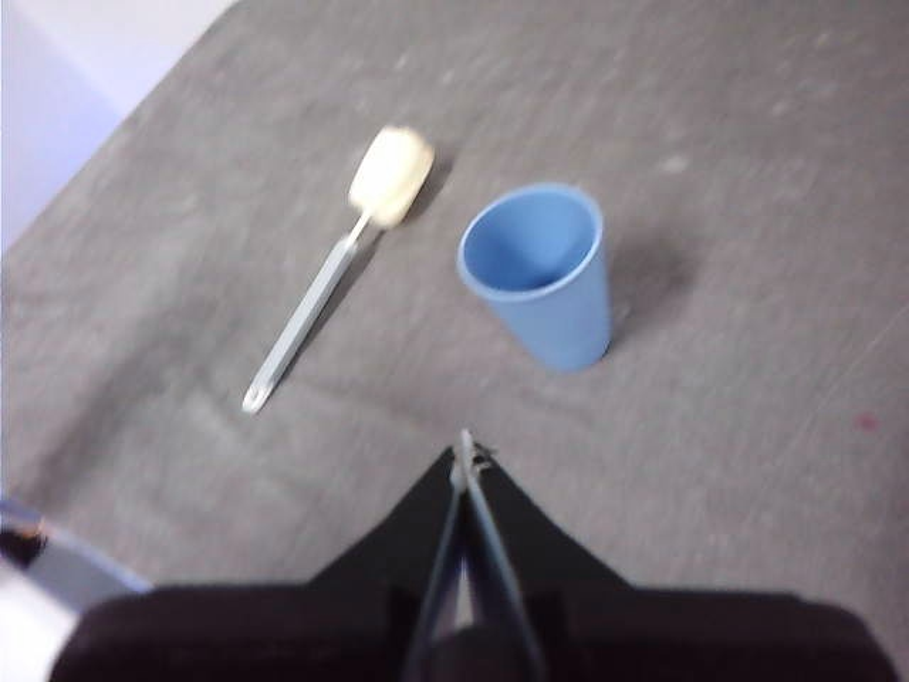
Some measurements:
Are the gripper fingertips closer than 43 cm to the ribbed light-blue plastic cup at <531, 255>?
Yes.
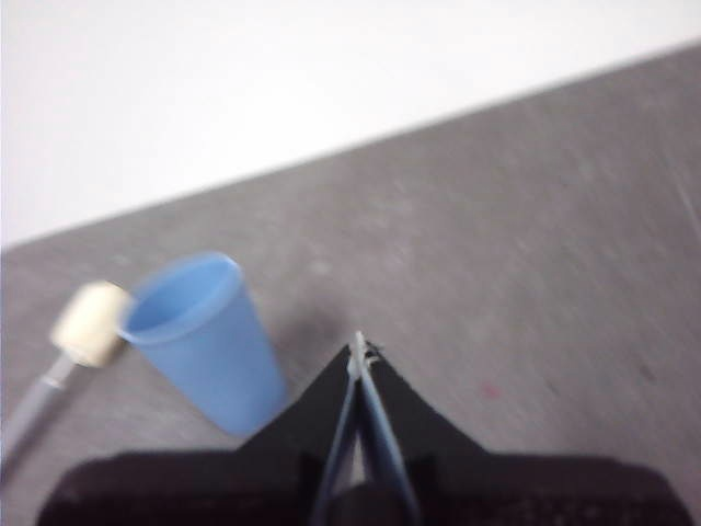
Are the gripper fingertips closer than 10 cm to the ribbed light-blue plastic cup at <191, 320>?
No.
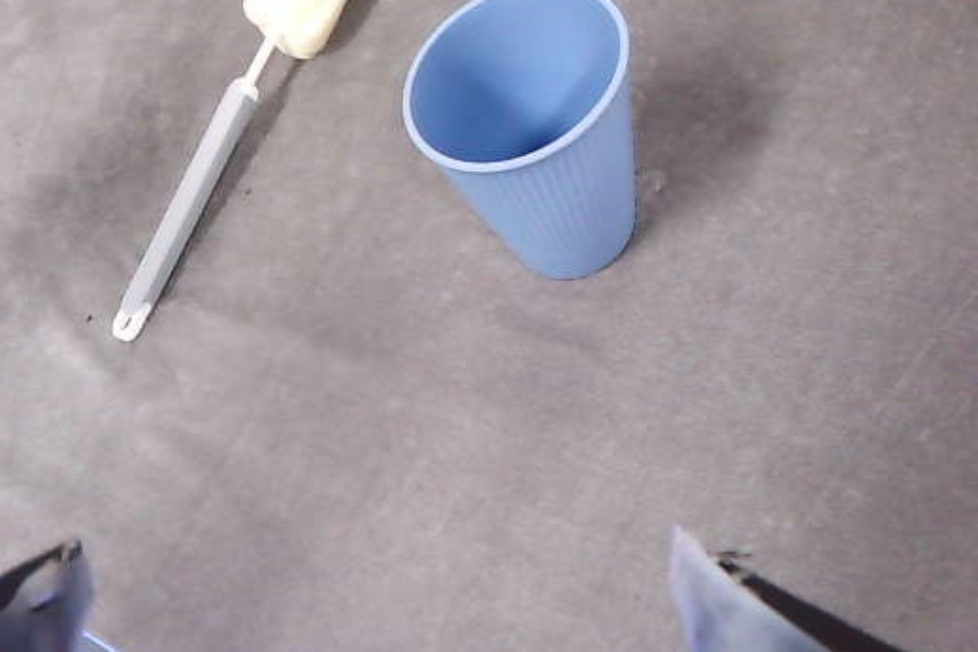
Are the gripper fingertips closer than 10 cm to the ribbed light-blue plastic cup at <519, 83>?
No.
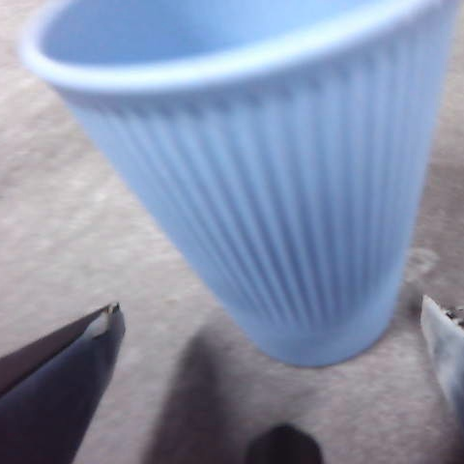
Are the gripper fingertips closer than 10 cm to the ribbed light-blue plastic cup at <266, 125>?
Yes.
